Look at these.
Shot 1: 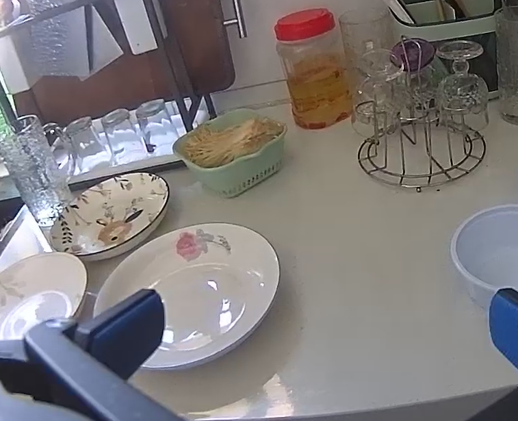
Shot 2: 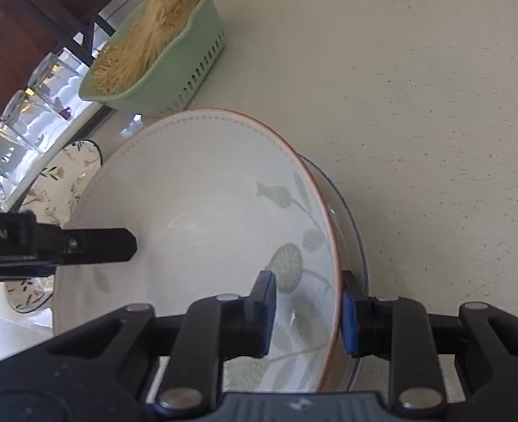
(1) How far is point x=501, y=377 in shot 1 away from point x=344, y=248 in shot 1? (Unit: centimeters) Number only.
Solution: 22.8
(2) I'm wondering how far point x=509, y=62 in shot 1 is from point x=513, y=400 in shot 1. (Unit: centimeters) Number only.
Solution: 65.7
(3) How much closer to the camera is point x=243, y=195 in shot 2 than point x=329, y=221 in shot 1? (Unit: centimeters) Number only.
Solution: 39.5
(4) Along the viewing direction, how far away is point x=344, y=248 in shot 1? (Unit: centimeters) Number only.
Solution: 53.8
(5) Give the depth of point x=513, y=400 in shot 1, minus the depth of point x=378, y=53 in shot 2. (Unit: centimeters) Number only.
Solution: -19.5
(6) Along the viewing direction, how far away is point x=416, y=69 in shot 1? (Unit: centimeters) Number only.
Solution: 58.8
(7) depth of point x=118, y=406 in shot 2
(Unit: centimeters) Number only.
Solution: 5.5
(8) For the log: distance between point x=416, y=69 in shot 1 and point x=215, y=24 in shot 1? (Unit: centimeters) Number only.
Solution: 32.2
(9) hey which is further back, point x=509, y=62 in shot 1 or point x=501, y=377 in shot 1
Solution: point x=509, y=62 in shot 1
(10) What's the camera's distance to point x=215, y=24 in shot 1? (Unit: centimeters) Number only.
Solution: 73.7
